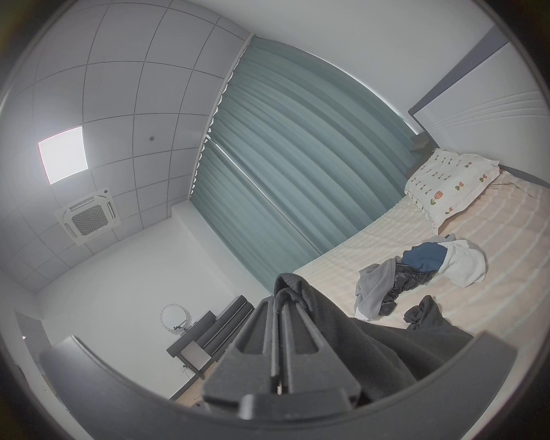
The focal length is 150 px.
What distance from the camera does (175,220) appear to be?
9.902 ft

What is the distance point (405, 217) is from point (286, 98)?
163.1 centimetres

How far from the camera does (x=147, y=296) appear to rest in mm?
2029

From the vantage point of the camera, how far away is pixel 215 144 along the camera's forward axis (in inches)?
84.38

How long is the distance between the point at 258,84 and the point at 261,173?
115.3 cm

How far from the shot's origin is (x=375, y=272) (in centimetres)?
49.2

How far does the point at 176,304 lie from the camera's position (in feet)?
7.301

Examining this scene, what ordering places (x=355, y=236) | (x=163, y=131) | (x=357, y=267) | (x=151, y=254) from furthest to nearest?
(x=151, y=254) > (x=163, y=131) > (x=355, y=236) > (x=357, y=267)

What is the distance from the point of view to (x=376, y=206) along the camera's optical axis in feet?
4.452

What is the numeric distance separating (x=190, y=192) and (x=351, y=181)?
125.25 inches

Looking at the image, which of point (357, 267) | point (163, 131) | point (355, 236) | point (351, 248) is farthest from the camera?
point (163, 131)

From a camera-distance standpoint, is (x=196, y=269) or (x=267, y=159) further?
(x=196, y=269)

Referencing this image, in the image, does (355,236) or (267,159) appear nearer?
(355,236)

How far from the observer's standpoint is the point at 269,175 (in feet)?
6.178

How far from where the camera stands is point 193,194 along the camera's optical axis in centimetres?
304.3

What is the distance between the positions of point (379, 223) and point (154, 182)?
122.46 inches

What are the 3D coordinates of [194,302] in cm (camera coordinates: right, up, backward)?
(-153.3, -156.6, -242.2)

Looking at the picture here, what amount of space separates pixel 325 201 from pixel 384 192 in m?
0.643

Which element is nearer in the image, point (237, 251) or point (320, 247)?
point (320, 247)

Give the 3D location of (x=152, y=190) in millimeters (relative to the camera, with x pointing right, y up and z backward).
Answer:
(-2141, 534, -2132)

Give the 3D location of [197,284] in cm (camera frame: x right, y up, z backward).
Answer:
(-154.3, -129.1, -263.3)

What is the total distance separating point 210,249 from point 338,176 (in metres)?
2.636

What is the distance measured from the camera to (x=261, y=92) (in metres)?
1.456
